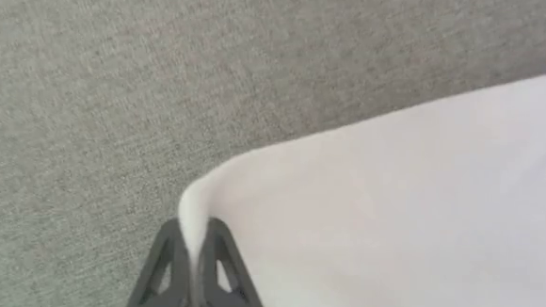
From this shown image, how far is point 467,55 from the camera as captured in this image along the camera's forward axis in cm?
15.9

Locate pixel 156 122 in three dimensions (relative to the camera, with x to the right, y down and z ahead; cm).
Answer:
(-3.7, -1.0, 14.4)

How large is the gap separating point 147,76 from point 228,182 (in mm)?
48

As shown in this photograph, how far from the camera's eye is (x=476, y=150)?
13.9 cm

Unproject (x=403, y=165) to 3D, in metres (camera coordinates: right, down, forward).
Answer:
(0.036, 0.004, 0.137)

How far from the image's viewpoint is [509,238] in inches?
5.30

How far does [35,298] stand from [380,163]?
109 millimetres

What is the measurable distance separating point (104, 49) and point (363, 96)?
0.279ft

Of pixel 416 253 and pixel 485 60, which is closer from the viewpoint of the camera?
pixel 416 253

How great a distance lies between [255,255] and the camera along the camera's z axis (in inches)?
4.93

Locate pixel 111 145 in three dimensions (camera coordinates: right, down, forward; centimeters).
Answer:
(-5.1, -0.3, 14.1)

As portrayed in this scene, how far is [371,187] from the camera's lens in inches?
5.30

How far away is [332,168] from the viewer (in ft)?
0.44

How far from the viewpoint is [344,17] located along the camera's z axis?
0.523 feet

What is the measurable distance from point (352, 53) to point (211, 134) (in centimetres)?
5.3

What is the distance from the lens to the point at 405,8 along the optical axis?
162mm

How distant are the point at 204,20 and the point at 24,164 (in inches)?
2.94

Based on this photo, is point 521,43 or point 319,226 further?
point 521,43

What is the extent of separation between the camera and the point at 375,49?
15.7 centimetres

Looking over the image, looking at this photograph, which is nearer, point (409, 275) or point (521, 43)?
point (409, 275)

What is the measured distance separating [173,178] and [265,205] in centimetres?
3.1
